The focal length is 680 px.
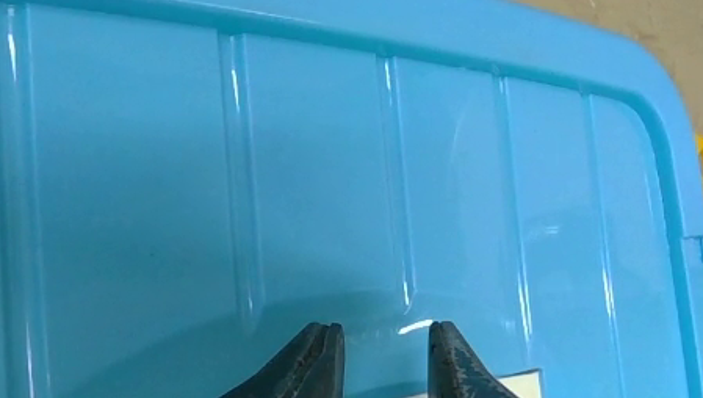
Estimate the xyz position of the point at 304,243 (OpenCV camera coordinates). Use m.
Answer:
(-0.010, 0.010, 0.150)

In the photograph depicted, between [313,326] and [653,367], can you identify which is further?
[653,367]

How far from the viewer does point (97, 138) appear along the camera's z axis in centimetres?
13.0

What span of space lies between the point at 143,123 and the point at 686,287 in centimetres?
18.6

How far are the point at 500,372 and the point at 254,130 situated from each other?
89 millimetres

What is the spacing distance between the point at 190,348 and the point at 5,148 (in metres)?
0.048

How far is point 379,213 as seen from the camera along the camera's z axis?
0.161 metres

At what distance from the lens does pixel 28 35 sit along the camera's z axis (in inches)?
4.97

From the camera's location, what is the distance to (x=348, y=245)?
0.511 ft

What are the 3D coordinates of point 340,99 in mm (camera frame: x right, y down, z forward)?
(-2, -23, 161)

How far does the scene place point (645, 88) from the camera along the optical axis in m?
0.226

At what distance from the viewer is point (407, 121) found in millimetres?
171

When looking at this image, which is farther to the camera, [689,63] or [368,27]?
[689,63]

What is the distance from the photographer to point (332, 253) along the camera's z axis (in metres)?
0.153

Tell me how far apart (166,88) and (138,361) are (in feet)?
0.174

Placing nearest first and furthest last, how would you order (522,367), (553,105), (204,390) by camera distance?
(204,390)
(522,367)
(553,105)

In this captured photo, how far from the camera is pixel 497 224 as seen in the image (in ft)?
0.599

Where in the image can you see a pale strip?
[519,392]
